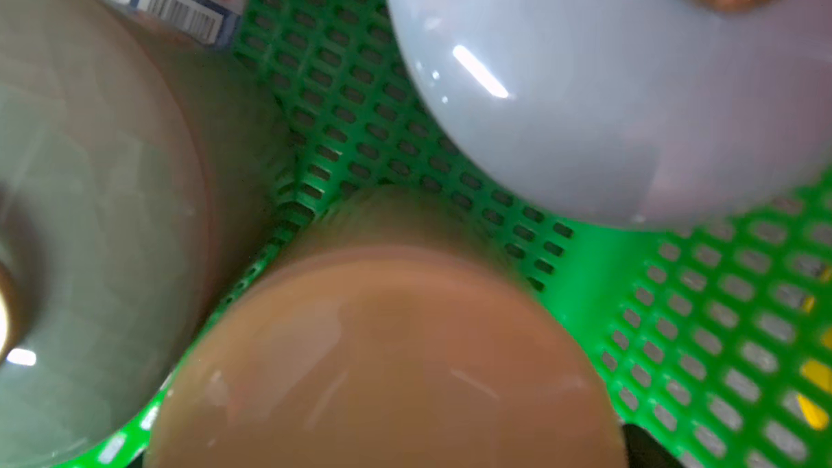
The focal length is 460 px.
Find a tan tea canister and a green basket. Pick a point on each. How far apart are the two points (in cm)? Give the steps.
Tan tea canister: pixel (385, 396), depth ≈ 6.5 cm
Green basket: pixel (813, 326), depth ≈ 9.8 cm
Difference across the image ≈ 9.0 cm
Depth difference = 9.8 − 6.5 = 3.3 cm
Distance = √(difference across the image² + depth difference²) = √(9.0² + 3.3²) = 9.6 cm
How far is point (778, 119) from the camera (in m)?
0.062
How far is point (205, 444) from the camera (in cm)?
6.7
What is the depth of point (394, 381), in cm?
6.5
